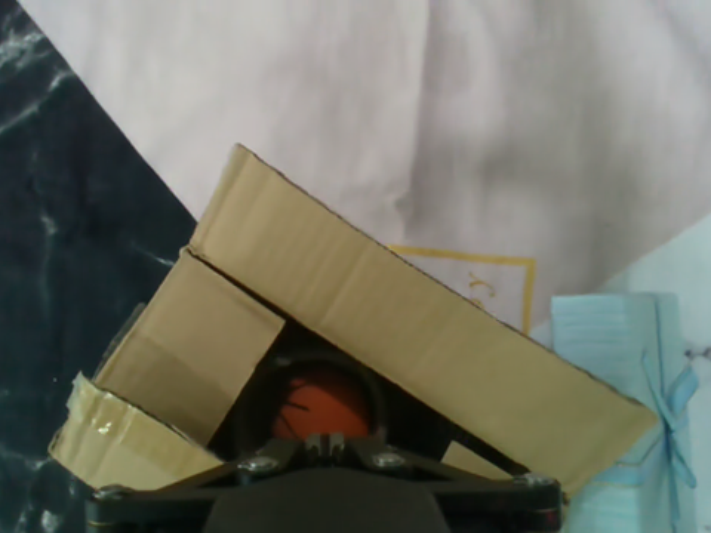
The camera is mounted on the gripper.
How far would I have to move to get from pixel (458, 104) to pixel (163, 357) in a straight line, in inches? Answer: around 10.2 inches
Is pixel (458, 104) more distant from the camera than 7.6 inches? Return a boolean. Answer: true
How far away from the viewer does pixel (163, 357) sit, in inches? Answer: around 11.5 inches
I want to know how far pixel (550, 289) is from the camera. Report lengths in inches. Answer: around 17.2 inches
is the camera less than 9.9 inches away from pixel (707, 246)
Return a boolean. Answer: false
